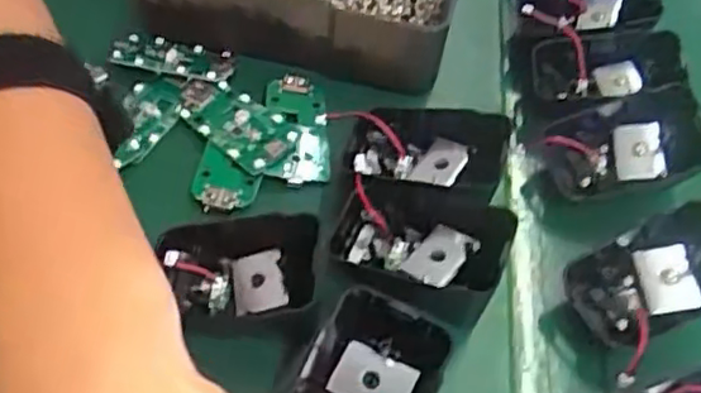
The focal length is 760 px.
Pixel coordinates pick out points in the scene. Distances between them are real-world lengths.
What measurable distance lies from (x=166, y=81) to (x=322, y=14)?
8.5cm

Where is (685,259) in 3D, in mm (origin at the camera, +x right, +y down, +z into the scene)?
(140, 26, 334)

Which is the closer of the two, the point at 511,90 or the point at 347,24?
the point at 347,24

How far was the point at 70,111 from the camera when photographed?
0.773 feet

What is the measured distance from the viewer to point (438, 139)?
1.129 feet

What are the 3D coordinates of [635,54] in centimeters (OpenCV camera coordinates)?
(14.2, -7.1, 39.5)

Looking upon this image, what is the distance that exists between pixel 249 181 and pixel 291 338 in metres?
0.078

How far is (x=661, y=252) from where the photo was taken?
1.096 ft

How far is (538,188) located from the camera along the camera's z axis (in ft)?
1.289

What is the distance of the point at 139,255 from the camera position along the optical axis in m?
0.224

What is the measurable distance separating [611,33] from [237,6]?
0.191 meters

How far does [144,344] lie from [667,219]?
227 mm

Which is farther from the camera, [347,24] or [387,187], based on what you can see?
[347,24]

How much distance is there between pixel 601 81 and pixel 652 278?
0.385 feet

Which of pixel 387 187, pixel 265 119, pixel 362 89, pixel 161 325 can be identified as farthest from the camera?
pixel 362 89

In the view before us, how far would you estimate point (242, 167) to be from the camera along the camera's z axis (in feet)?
1.132

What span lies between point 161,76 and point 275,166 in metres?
0.083

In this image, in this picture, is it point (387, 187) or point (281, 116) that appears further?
point (281, 116)

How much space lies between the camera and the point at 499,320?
31.4 centimetres

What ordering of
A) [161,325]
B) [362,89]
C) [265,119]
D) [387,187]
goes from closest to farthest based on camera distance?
[161,325] < [387,187] < [265,119] < [362,89]

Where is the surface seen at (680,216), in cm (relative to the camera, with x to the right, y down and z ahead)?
(13.6, 0.8, 32.9)

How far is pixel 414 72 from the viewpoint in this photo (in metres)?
0.379

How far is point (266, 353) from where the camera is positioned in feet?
0.992
